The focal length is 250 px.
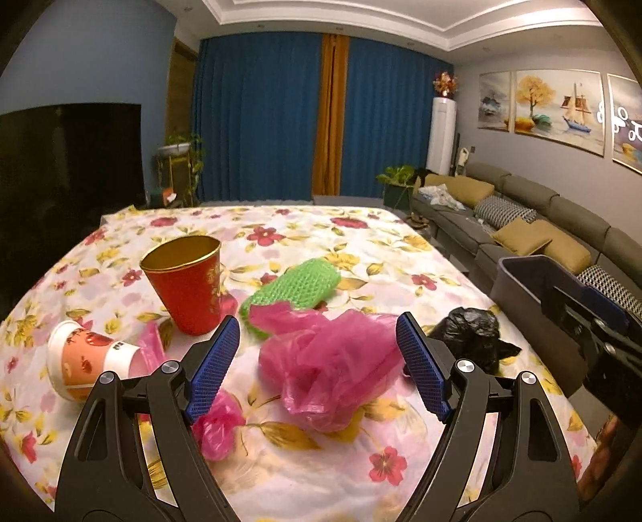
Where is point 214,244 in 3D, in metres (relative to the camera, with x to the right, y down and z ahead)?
(-0.100, -0.011, 0.222)

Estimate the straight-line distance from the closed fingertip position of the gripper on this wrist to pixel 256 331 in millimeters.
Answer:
127

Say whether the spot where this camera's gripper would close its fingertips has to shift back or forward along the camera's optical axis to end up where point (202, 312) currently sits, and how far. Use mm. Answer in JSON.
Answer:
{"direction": "forward", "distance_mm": 81}

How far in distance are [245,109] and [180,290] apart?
326.4 centimetres

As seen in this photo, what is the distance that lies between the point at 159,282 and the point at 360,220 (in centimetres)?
45.3

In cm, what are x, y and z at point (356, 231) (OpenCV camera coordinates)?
(7.8, -4.8, 48.9)

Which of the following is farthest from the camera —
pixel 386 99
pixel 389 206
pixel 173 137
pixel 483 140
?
pixel 386 99

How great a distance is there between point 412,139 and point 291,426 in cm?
366.1

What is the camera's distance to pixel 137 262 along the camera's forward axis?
0.329m

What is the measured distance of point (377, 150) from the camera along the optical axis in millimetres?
3094

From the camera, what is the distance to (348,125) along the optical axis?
9.580ft

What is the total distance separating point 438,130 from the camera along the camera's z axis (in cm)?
276.2

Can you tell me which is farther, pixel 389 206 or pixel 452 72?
pixel 452 72

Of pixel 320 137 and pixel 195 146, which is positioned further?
pixel 320 137

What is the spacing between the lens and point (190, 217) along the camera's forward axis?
0.523 meters

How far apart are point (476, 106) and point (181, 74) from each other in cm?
379.3

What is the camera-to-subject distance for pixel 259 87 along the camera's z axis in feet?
8.430

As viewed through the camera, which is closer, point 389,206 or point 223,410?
point 223,410

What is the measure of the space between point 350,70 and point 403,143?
1.276 meters

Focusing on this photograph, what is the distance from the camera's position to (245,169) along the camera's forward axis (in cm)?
304.2

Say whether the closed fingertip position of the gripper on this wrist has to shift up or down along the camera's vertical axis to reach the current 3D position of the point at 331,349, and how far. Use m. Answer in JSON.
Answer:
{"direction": "down", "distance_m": 0.019}

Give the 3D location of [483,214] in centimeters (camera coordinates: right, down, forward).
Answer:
(158.7, -39.3, 192.7)

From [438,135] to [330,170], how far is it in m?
1.634

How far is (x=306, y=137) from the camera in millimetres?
2953

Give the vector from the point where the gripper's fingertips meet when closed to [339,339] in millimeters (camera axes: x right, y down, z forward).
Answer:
(12, 13, 3)

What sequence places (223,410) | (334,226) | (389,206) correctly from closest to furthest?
(223,410), (334,226), (389,206)

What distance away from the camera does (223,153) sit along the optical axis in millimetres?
2904
